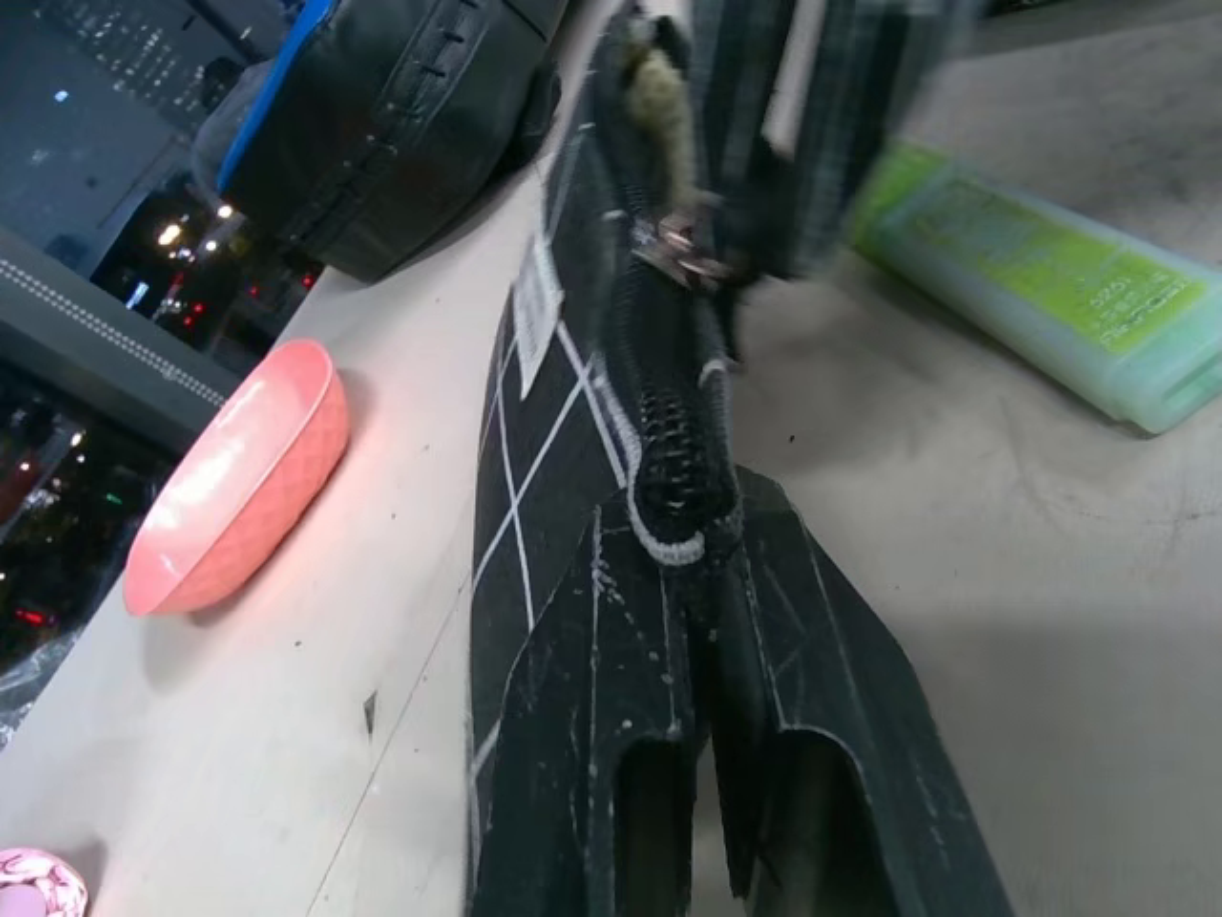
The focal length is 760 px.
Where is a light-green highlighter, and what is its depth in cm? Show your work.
Position in the image: (1043, 287)
Endpoints: (1018, 354), (1075, 214)
Span in the image = √((1075 - 1018)² + (354 - 214)²) = 151 px
True span ≈ 2.7 cm
Distance = focal length · true span / span in the image = 760 · 2.7 / 151 = 13.6 cm
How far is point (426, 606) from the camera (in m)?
0.234
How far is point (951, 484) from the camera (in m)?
0.135
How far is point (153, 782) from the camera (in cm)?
29.3
